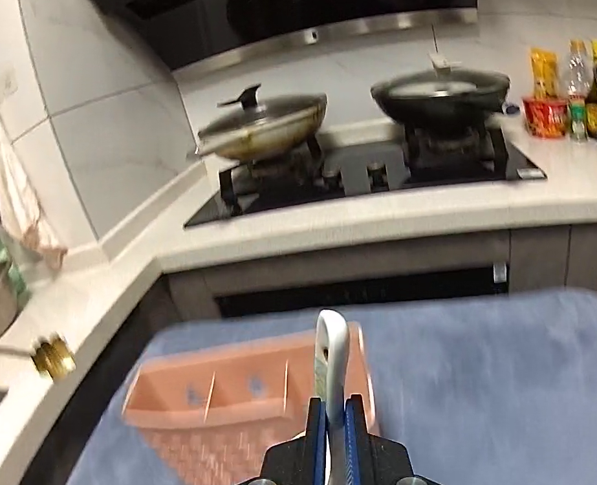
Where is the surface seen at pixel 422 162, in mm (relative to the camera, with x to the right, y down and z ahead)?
(266, -181, 838)

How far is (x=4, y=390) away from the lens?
496 millimetres

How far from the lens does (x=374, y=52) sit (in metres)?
1.052

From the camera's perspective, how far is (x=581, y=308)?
41.1 centimetres

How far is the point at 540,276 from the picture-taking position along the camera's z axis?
2.138ft

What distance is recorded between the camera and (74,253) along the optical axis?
2.706 feet

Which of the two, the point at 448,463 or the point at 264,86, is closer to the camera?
the point at 448,463

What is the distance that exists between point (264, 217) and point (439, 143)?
1.394ft

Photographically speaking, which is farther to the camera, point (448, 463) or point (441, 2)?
point (441, 2)

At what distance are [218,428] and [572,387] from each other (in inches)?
13.60

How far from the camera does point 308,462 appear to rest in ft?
0.273

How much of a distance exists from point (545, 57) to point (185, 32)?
39.30 inches

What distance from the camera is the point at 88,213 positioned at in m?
0.790

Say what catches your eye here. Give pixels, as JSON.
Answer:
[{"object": "white ceramic spoon", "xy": [331, 355]}]

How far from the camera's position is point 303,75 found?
1127 millimetres

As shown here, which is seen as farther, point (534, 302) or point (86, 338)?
point (86, 338)

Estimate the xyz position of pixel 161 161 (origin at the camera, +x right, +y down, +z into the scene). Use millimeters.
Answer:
(-391, -241, 1089)

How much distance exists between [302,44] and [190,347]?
0.865 m
